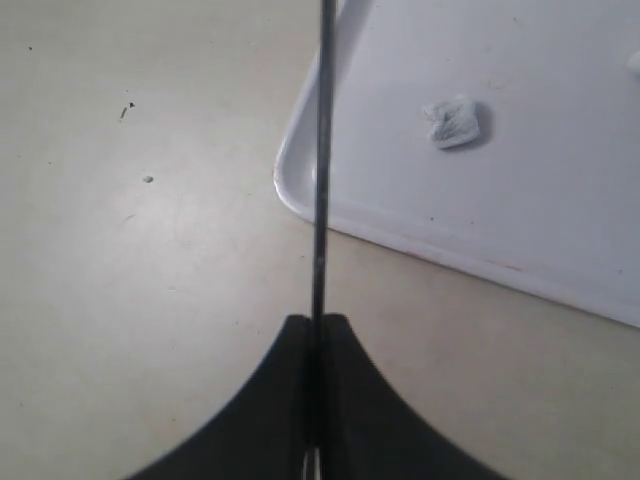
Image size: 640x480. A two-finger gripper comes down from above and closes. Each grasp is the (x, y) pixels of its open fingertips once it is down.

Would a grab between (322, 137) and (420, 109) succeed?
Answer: No

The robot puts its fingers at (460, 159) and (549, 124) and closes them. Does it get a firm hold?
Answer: No

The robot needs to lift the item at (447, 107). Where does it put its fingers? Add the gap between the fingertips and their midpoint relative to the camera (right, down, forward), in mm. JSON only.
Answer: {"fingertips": [[382, 118], [529, 127]], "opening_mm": 73, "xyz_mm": [67, -49, 250]}

